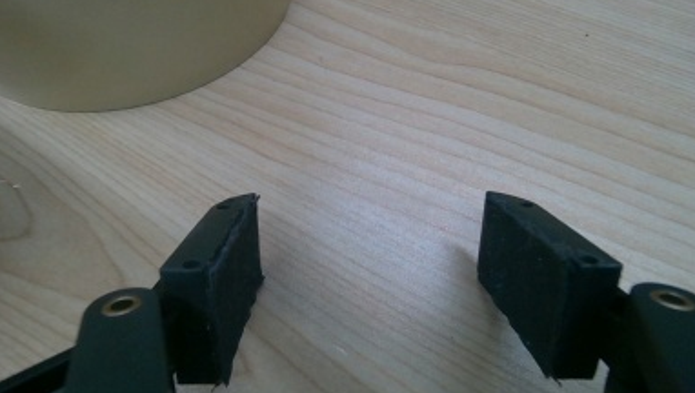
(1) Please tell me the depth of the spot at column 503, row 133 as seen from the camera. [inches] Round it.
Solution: It's roughly 5 in from the lens.
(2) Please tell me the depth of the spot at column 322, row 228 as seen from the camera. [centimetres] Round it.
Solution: The spot at column 322, row 228 sits about 11 cm away.
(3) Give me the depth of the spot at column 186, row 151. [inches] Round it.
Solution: About 5 in from the camera.
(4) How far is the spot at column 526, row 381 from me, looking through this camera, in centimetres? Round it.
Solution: It's roughly 10 cm from the lens.
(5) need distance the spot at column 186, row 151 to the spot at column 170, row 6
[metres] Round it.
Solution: roughly 0.04 m
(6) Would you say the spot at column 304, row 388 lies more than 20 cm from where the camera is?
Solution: no
